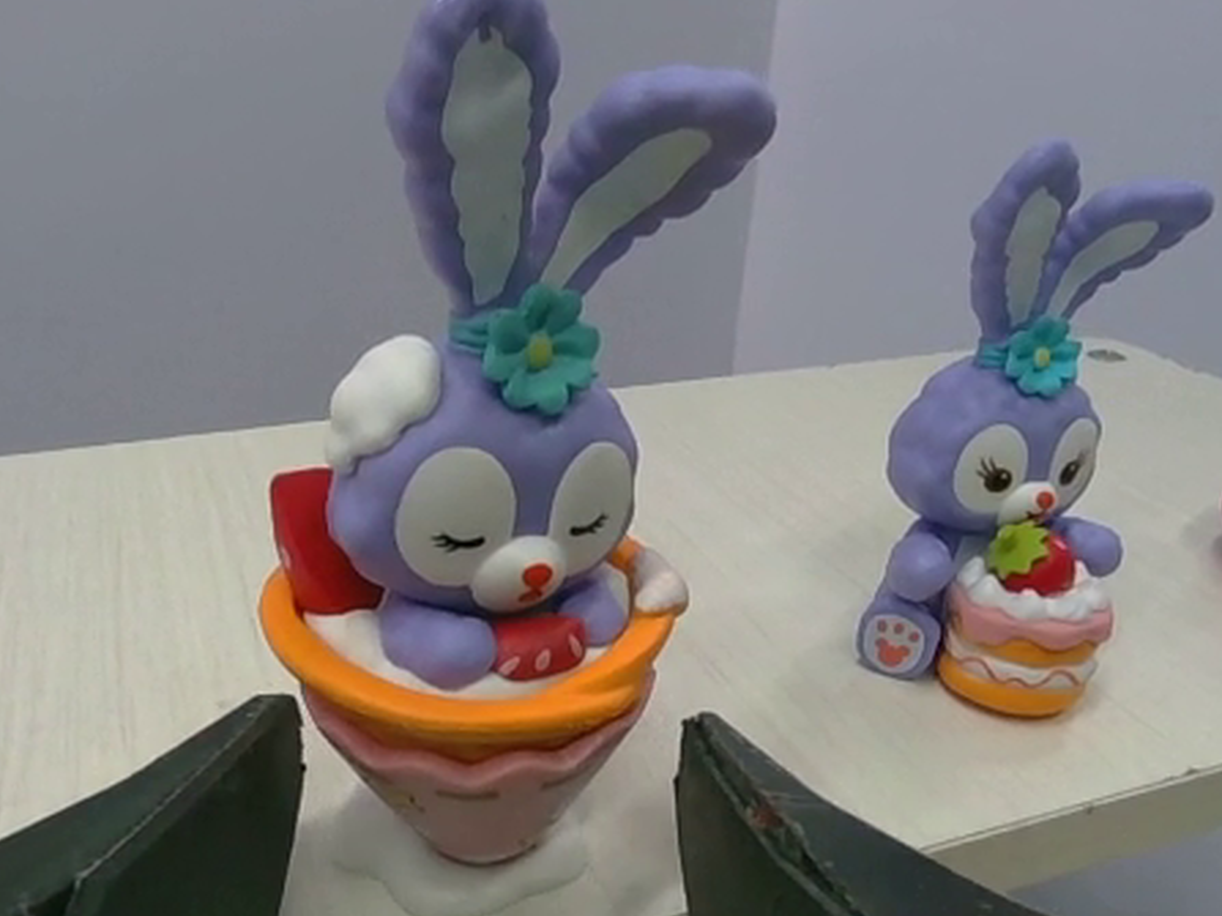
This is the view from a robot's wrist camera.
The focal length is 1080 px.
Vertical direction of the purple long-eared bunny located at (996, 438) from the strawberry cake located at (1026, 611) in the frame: up
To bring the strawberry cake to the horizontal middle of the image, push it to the left.
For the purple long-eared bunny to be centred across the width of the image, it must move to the left.
